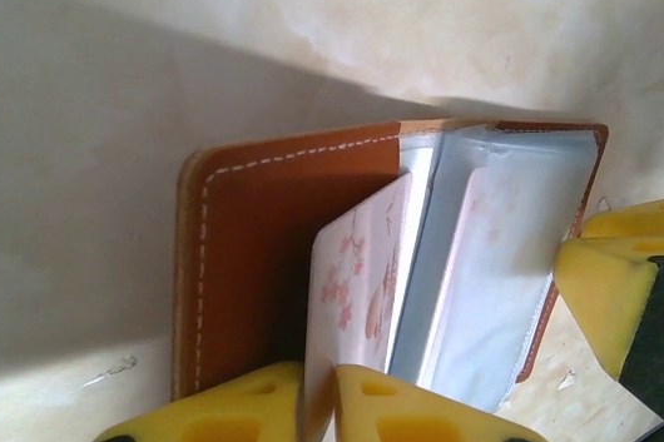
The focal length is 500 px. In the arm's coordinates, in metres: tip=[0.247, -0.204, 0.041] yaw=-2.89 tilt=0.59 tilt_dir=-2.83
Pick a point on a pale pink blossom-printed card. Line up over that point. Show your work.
Pale pink blossom-printed card: pixel (356, 278)
Spot straight below the gripper: (320, 386)
Offset right in the picture ≈ 0.011 m
Offset up in the picture ≈ 0.018 m
Picture right, in the arm's axes = (cos(yaw), sin(yaw)) = (cos(-2.89), sin(-2.89)) = (-0.969, -0.249)
Picture up, in the arm's axes = (-sin(yaw), cos(yaw)) = (0.249, -0.969)
Move = offset right · picture right + offset up · picture up = 0.011 · (-0.969, -0.249) + 0.018 · (0.249, -0.969) = (-0.006, -0.020) m
Goal = tip + move = (0.247, -0.204) + (-0.006, -0.020) = (0.241, -0.224) m
Distance to move = √((-0.006)² + (-0.020)²) = 0.021 m
Lined up already (within 0.02 m)? 0.021 ≥ 0.02, so no
